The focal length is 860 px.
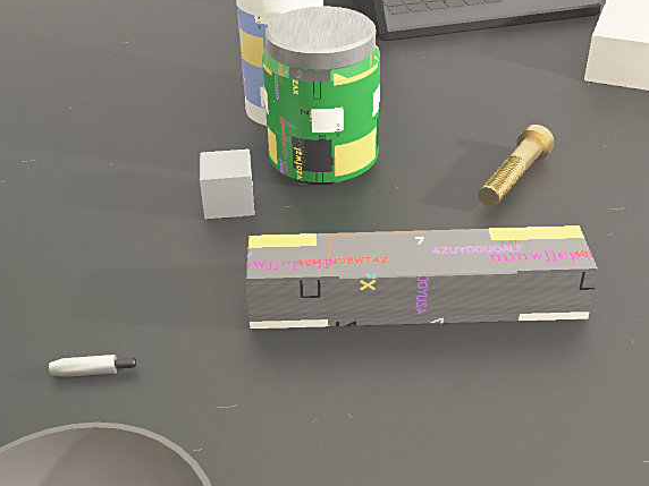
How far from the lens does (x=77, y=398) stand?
1.480 feet

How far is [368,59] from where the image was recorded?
0.568 m

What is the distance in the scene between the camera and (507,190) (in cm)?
57.7

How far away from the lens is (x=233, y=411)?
1.448ft

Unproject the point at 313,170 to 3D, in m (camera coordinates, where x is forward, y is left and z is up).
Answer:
(0.594, 0.008, 0.050)

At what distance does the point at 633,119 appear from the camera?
26.47 inches

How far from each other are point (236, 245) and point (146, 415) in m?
0.147

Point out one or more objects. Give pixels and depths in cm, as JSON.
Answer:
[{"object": "bolt", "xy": [517, 163], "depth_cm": 59.1}, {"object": "block", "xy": [226, 184], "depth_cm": 56.1}, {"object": "plug", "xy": [90, 365], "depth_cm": 45.8}]

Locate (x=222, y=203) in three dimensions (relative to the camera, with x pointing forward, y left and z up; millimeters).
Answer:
(570, 68, 26)

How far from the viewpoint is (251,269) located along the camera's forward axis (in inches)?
18.74

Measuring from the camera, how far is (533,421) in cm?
43.2

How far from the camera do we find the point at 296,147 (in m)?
0.587
